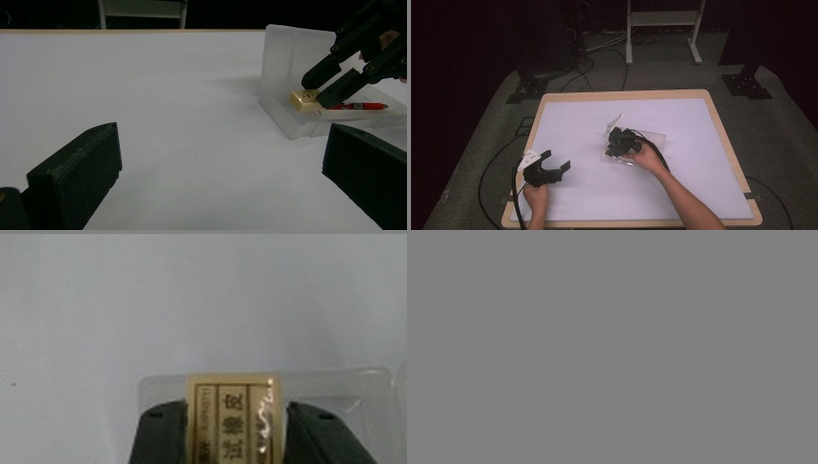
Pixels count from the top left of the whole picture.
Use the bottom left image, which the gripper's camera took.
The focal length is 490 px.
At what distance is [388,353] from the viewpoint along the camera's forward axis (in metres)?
0.163

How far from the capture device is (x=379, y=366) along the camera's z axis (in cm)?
16.1

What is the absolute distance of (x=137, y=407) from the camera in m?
0.153

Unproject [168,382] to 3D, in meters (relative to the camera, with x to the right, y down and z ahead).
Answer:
(-0.011, 0.011, 0.156)

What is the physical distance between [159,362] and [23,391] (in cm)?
4.5

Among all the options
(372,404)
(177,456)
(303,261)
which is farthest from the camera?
(303,261)

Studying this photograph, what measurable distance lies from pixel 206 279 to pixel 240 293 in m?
0.013

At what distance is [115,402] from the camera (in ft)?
0.501

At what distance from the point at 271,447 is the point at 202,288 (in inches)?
3.58

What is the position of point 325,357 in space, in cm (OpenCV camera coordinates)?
(4.0, 0.3, 16.2)

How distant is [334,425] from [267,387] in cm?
1.5

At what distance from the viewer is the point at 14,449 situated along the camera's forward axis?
0.478 feet

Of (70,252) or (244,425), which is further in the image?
(70,252)

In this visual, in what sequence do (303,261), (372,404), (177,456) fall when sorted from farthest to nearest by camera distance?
(303,261), (372,404), (177,456)

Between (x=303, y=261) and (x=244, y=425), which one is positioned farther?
(x=303, y=261)

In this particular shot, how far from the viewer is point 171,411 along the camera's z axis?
0.093 meters

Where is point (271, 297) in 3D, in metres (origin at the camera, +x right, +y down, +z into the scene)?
(0.023, -0.017, 0.170)

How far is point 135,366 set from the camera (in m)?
0.158

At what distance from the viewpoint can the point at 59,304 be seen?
166 mm

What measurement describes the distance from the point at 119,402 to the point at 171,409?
0.063 m

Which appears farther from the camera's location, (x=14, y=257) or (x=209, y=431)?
(x=14, y=257)

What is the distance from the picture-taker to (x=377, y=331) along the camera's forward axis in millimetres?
166

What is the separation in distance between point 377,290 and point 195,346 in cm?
6.6
